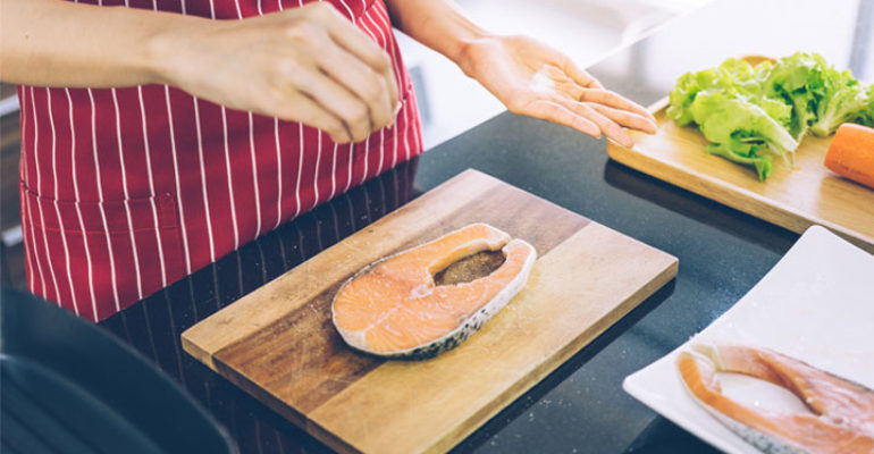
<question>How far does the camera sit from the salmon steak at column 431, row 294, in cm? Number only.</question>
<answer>97.5</answer>
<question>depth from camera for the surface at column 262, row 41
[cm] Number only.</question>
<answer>83.8</answer>
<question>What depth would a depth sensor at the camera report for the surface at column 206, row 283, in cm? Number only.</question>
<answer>104.2</answer>
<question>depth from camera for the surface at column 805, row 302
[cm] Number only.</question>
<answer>97.6</answer>
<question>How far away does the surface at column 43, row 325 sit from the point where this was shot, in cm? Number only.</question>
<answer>83.6</answer>
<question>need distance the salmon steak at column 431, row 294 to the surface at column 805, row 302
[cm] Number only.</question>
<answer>26.6</answer>
